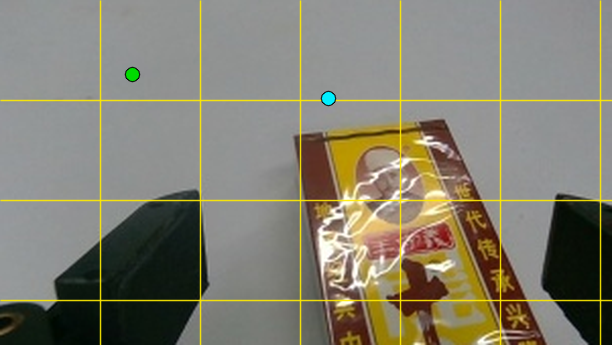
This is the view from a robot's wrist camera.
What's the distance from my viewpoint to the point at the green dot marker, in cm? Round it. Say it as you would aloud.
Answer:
twenty-two centimetres
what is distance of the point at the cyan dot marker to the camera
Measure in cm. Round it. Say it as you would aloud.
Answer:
twenty-one centimetres
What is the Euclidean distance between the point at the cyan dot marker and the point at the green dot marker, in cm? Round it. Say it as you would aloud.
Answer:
ten centimetres
